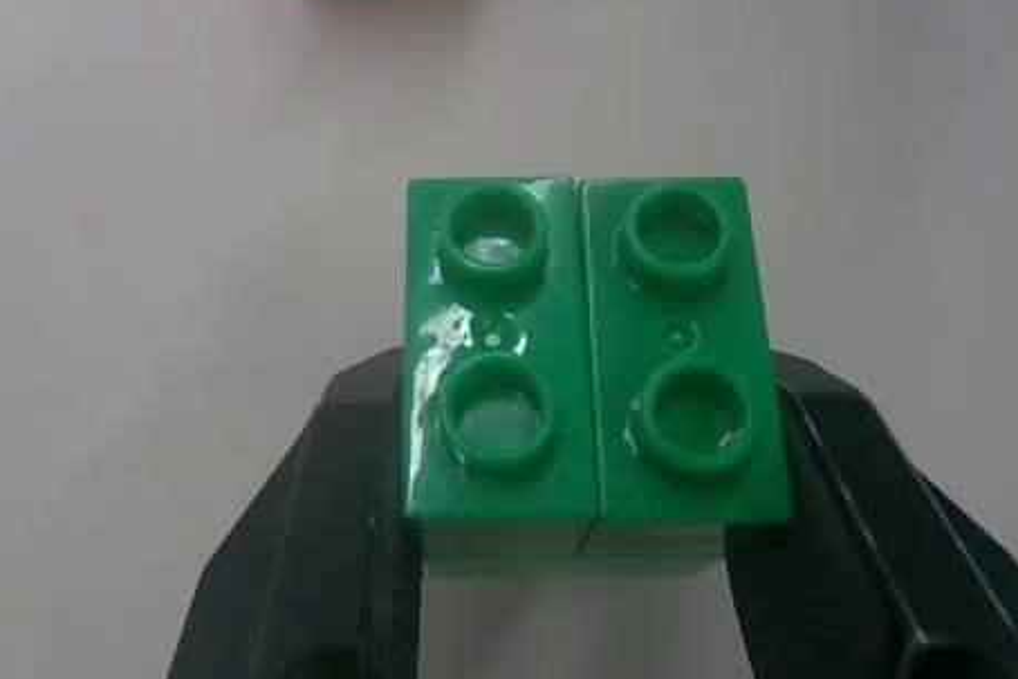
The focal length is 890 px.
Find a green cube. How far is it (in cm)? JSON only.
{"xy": [501, 453], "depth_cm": 7.2}
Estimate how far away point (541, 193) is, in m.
0.08
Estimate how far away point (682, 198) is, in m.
0.08
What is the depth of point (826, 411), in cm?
7.6
